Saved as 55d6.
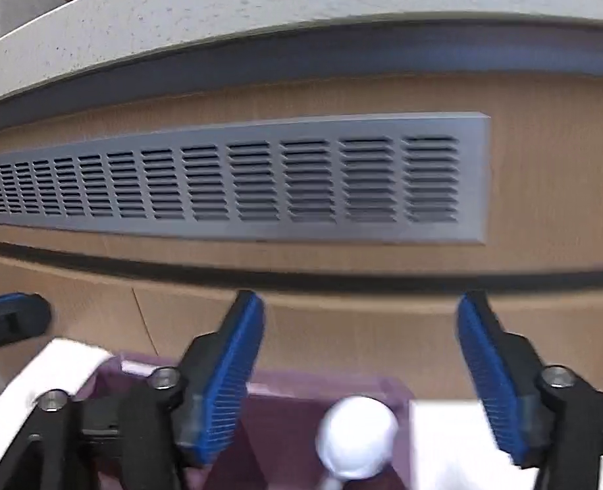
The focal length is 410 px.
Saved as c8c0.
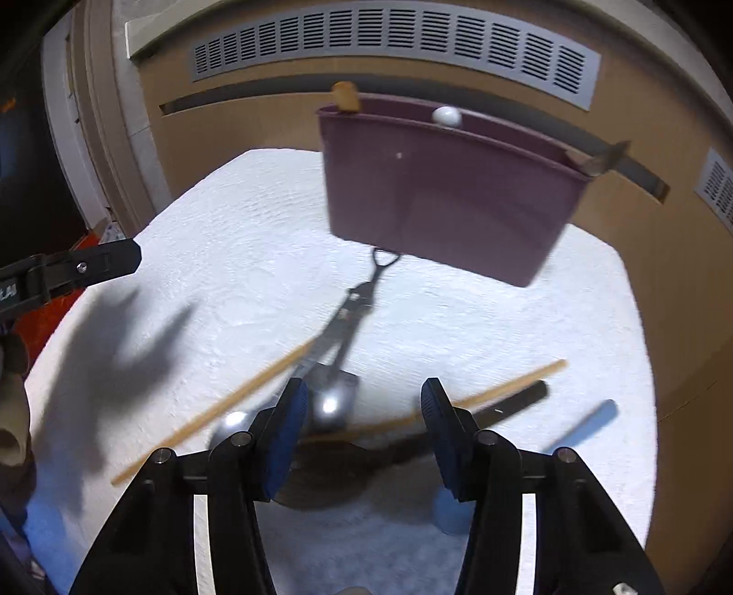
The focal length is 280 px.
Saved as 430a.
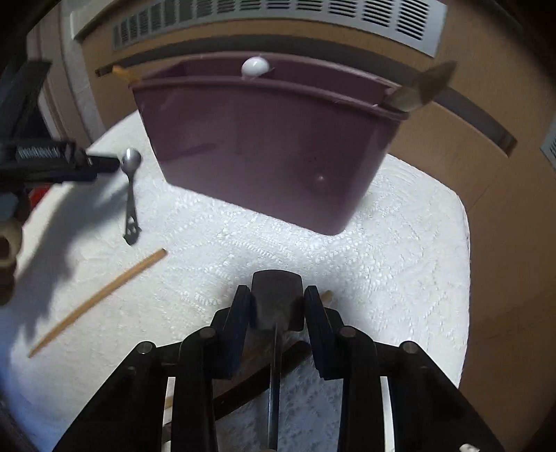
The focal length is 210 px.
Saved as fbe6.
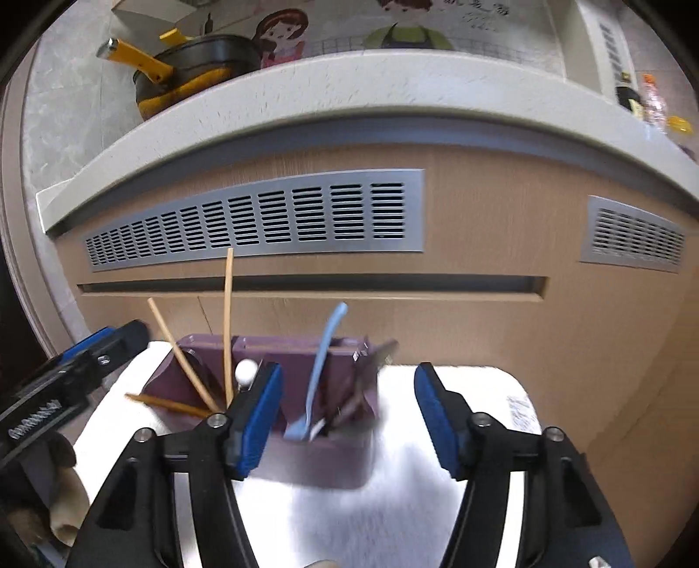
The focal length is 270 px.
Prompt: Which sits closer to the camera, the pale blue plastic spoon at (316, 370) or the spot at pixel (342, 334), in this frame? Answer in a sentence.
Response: The pale blue plastic spoon at (316, 370) is in front.

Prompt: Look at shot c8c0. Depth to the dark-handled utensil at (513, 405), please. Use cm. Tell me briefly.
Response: Around 14.0 centimetres.

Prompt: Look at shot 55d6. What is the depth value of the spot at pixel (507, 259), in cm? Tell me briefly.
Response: 23.5 centimetres, roughly.

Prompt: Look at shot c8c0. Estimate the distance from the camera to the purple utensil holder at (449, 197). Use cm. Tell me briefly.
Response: 16.6 centimetres or so.

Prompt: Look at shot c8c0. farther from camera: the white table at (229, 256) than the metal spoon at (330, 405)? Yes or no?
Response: yes

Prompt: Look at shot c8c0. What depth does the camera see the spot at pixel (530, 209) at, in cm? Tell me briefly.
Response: 15.0 centimetres or so.

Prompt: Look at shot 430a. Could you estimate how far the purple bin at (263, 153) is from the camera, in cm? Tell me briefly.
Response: Depth: 12.7 centimetres.

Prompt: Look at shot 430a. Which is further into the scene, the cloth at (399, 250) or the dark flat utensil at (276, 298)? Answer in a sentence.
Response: That would be the cloth.

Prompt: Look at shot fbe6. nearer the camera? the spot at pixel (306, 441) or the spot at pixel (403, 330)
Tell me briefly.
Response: Going with the spot at pixel (306, 441).

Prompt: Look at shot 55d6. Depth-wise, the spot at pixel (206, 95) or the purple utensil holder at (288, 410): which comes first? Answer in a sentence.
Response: The purple utensil holder at (288, 410) is nearer the lens.

